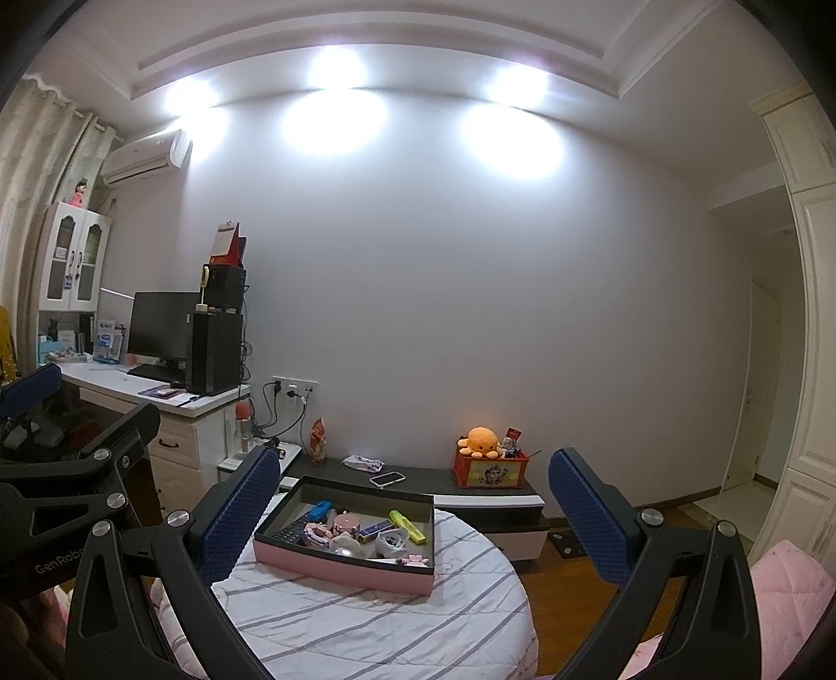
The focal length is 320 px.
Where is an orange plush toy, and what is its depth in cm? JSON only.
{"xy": [480, 442], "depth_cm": 140.2}
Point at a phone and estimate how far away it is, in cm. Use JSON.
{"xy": [384, 480], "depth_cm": 139.1}
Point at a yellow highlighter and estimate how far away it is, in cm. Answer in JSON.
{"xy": [419, 536], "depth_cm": 52.2}
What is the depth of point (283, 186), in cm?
146.7
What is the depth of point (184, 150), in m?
1.388
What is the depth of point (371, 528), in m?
0.534
